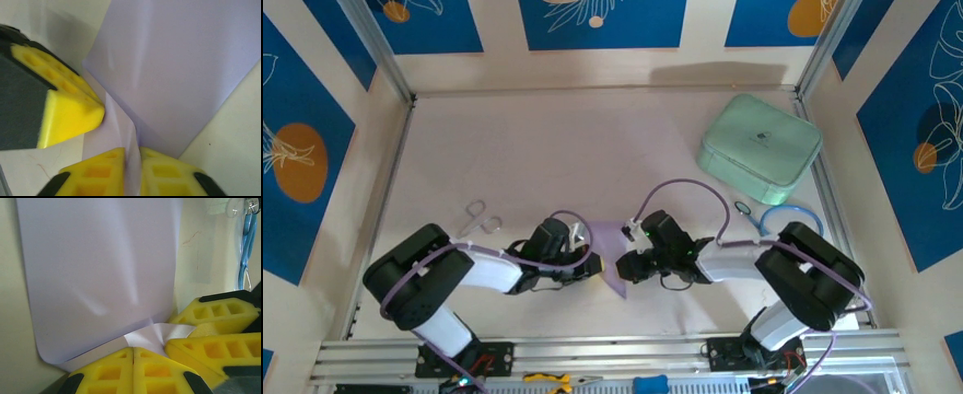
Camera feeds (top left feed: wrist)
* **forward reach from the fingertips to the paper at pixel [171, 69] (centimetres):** 1.9
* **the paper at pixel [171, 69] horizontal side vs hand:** right
